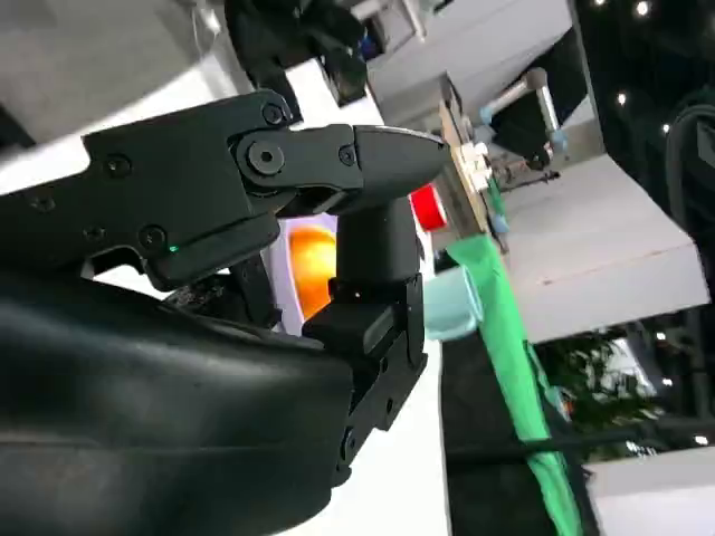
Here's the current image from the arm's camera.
The distance between the lens and the spot at pixel column 658, row 116 is 3.04 m.
The straight-line distance between the spot at pixel column 627, row 140 and the spot at pixel column 689, row 187 is 0.59 m.
Measured from the camera, the closer of the spot at pixel column 531, row 513 and the spot at pixel column 627, row 140 is the spot at pixel column 531, row 513.
Along the camera's viewing axis, the spot at pixel column 689, row 187 is 3.18 m out.
Along the camera's viewing axis, the spot at pixel column 492, row 307 is 1.05 m out.
From where the picture was taken, the spot at pixel column 659, row 254 is about 2.23 m away.
The segment joining the spot at pixel column 531, row 513 and the spot at pixel column 587, row 343 has a length of 3.49 m.
